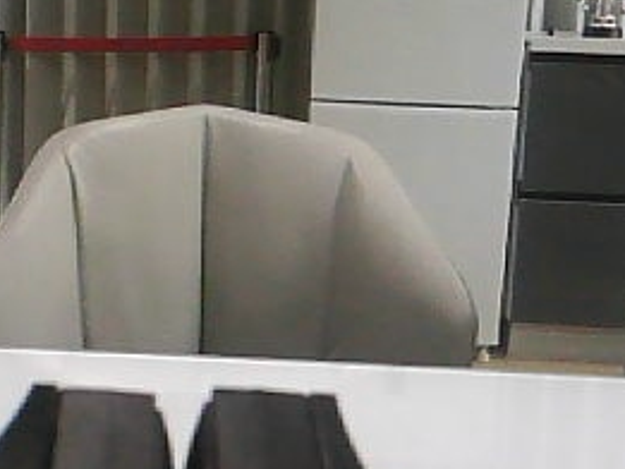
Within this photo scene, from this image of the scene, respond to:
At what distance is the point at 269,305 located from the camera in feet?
3.881

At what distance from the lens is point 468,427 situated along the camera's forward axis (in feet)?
2.658

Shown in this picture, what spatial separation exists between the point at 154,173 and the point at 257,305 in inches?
6.68

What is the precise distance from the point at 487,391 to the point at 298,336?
1.058ft

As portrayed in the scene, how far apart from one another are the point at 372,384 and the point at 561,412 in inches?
5.30

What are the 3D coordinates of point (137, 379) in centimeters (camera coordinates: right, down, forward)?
(-12.9, 10.7, 86.2)

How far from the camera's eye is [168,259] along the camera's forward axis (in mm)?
1182

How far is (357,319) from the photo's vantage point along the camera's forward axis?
1150mm

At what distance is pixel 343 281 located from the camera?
3.816ft

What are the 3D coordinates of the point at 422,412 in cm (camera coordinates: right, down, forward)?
(7.5, 12.3, 83.1)

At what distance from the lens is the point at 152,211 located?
1178 millimetres

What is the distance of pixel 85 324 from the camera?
1.135 meters

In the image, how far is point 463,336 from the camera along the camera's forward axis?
110.2 cm

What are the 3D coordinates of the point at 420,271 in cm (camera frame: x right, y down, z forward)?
(10.1, 3.5, 113.1)

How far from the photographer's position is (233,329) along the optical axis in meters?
1.190
